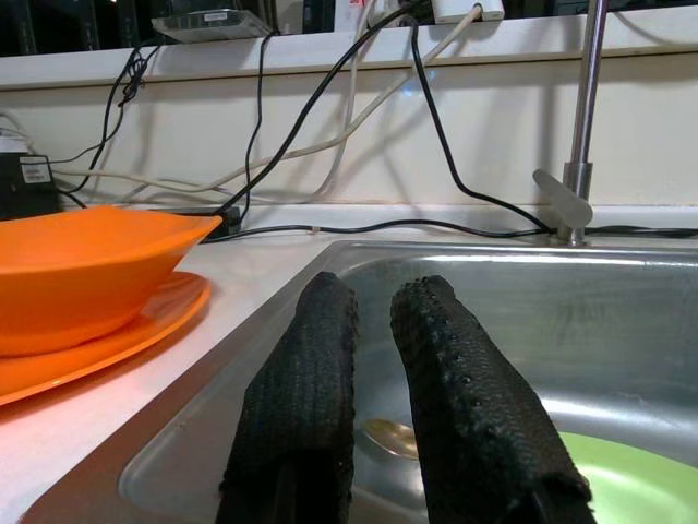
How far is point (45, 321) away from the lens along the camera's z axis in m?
0.21

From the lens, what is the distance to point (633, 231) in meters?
0.50

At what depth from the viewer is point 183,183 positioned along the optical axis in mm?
604

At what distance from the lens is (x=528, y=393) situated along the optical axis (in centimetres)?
6.4

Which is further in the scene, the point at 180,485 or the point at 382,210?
the point at 382,210

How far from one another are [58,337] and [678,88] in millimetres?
616

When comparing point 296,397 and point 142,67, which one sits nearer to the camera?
point 296,397

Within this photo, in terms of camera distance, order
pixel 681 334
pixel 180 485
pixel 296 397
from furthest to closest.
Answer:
1. pixel 681 334
2. pixel 180 485
3. pixel 296 397

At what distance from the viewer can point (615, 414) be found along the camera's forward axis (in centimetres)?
44.3

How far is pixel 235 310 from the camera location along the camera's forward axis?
0.31 meters

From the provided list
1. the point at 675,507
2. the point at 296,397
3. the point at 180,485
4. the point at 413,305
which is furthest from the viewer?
the point at 675,507

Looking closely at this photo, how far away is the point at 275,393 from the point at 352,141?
0.53 meters

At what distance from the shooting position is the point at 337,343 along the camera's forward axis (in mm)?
73

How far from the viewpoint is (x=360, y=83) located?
536mm

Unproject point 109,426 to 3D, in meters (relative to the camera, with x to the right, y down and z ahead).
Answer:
(-0.100, 0.071, 0.179)

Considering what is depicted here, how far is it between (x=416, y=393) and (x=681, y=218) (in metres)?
0.56

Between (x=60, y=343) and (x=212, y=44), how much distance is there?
440 mm

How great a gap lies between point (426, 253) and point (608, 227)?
0.23 metres

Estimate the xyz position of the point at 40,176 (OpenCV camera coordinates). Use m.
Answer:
(-0.431, -0.111, 0.602)

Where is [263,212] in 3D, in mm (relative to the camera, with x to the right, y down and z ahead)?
(-118, -60, 597)

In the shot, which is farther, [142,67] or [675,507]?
[142,67]

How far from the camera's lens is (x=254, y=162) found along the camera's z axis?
55.3 cm

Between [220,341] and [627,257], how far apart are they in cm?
40.5
